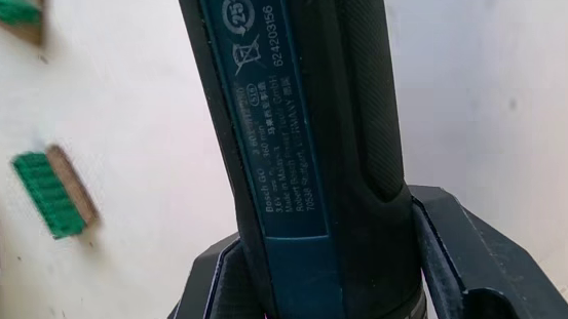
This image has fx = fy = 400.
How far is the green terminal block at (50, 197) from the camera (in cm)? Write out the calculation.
Physical size ~ 4.6 cm
Opposite edges: (25, 154), (72, 235)
Size in pixels = sqrt((72 - 25)**2 + (235 - 154)**2) = 94 px
Distance from the camera = focal length * physical size / size in pixels = 400 * 4.6 / 94 = 19.6 cm
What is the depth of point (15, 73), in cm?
19.4
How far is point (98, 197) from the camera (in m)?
0.190
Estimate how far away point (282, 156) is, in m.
0.066
